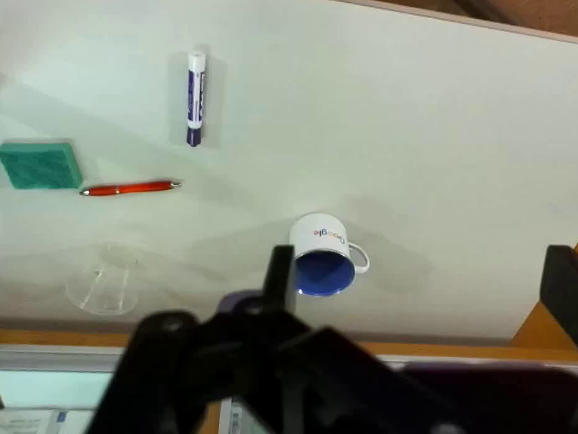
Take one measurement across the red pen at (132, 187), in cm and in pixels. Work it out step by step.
Real size ~ 13.4 cm
Opposite edges: (80, 192), (181, 183)
Apparent size = sqrt((181 - 80)**2 + (192 - 183)**2) = 101 px
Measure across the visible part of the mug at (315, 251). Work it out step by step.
Real size ~ 12.3 cm
Opposite edges: (294, 224), (345, 288)
Apparent size = sqrt((345 - 294)**2 + (288 - 224)**2) = 82 px
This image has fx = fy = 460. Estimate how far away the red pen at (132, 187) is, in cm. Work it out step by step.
Distance = focal length * real size / apparent size = 460 * 13.4 / 101 = 61.0 cm
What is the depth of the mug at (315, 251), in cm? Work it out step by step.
Distance = focal length * real size / apparent size = 460 * 12.3 / 82 = 69.0 cm
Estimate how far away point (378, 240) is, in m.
0.740
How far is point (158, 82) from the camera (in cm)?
54.3
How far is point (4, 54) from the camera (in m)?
0.508
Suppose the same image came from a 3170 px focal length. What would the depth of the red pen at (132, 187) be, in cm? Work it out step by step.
Distance = focal length * real size / apparent size = 3170 * 13.4 / 101 = 420.6 cm
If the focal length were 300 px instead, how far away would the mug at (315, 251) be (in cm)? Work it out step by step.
Distance = focal length * real size / apparent size = 300 * 12.3 / 82 = 45.0 cm
